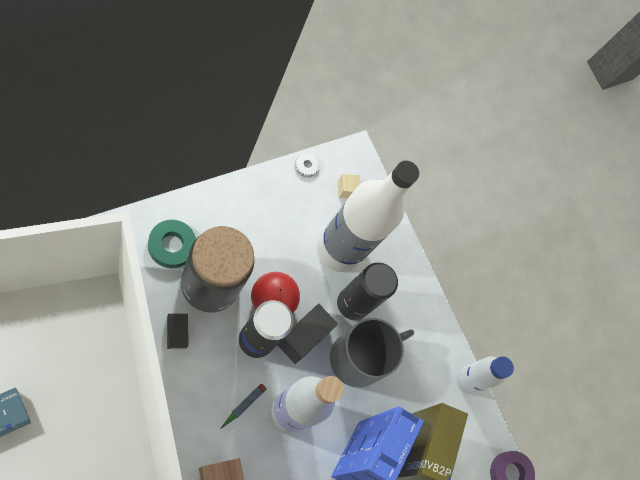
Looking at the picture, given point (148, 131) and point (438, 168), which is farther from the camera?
point (438, 168)

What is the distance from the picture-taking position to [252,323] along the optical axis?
3.454 ft

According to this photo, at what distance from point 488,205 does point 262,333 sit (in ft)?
5.088

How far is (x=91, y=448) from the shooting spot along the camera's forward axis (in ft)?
3.492

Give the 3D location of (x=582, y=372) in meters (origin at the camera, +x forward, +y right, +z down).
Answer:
(2.352, 0.769, 0.388)

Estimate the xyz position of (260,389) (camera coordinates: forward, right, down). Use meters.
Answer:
(1.137, -0.084, 0.212)

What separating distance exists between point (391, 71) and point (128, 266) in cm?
172.1

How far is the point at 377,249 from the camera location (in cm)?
126.7

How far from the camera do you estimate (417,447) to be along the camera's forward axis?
1.045 meters

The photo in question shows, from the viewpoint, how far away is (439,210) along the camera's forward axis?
94.77 inches

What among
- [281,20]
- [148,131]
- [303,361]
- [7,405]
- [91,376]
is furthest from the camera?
[148,131]

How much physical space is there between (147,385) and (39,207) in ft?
2.819

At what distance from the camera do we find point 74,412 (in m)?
1.074

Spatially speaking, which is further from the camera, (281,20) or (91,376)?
(281,20)

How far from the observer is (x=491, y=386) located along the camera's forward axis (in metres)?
1.157

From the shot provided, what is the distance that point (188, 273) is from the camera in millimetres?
1074

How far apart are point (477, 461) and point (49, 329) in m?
0.646
